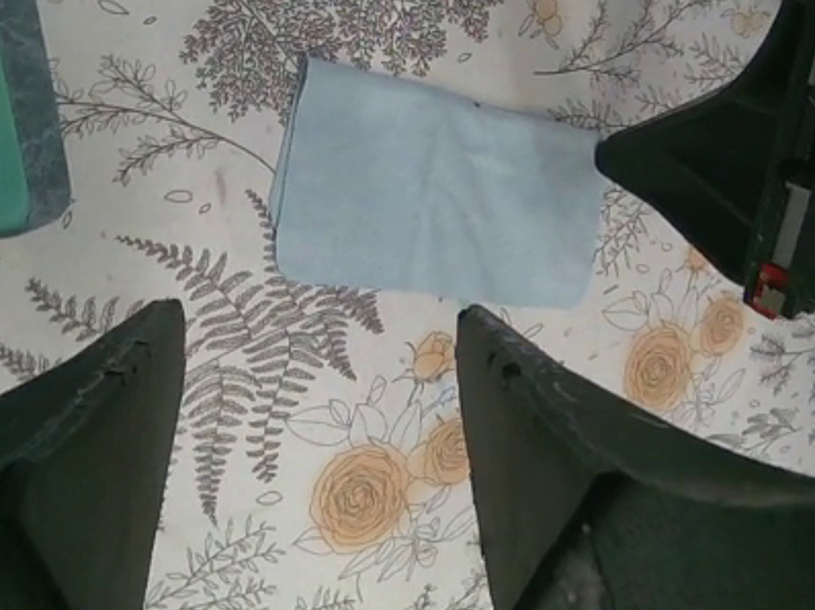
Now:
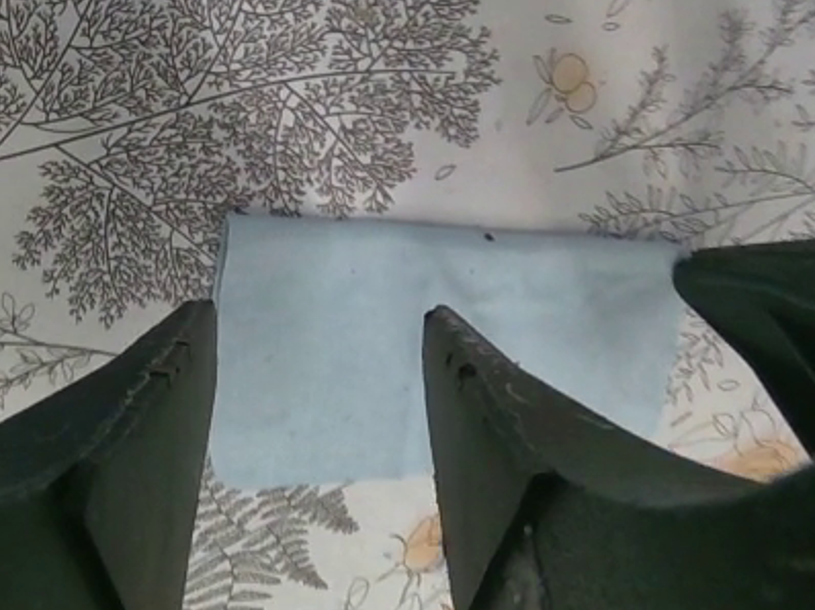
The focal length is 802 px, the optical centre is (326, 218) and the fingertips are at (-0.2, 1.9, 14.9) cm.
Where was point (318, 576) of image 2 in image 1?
[350, 367]
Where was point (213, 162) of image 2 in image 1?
[319, 15]
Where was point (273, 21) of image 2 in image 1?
out of view
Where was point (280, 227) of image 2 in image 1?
[342, 74]
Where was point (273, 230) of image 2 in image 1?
[337, 75]
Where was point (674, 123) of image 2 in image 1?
[610, 57]
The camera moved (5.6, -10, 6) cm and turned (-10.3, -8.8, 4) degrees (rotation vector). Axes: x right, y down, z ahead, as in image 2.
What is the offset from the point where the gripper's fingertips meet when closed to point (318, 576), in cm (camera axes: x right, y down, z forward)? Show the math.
Same point in image 1: (350, 367)
Lens distortion: small
Corrected for the turn = (350, 367) rotated by (10.3, 8.8, -4) degrees = (479, 216)
Disparity in y = 216 - 576 = -360 px
Pixels from centre = 216 - 218 = -2 px
Depth = (focal length × move down - pixels from centre × move ahead) / disparity = (802 × (-10) - (-2) × 6) / (-360) = (-8020 - (-12)) / (-360) = -8008 / (-360) = 22.2 cm
Right of the camera = (x - centre x) × depth / focal length = (318 - 326) × 22.2 / 802 = -0.2 cm
Down from the camera = (y - centre y) × depth / focal length = (576 - 218) × 22.2 / 802 = 9.9 cm
Offset = (right, down, depth) - fingertips = (-0.2, 9.9, 22.2) - (-0.2, 1.9, 14.9) = (0.0, 8.0, 7.3) cm
Between the fingers? no
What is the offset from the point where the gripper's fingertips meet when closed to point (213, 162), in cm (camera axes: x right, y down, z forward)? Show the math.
Same point in image 1: (319, 15)
Lens distortion: small
Corrected for the turn = (319, 15) rotated by (10.3, 8.8, -4) degrees = (426, -154)
Disparity in y = -154 - 162 = -316 px
Pixels from centre = -154 - 218 = -372 px
Depth = (focal length × move down - pixels from centre × move ahead) / disparity = (802 × (-10) - (-372) × 6) / (-316) = (-8020 - (-2232)) / (-316) = -5788 / (-316) = 18.3 cm
Right of the camera = (x - centre x) × depth / focal length = (213 - 326) × 18.3 / 802 = -2.6 cm
Down from the camera = (y - centre y) × depth / focal length = (162 - 218) × 18.3 / 802 = -1.3 cm
Offset = (right, down, depth) - fingertips = (-2.6, -1.3, 18.3) - (-0.2, 1.9, 14.9) = (-2.4, -3.2, 3.4) cm
Between the fingers? no
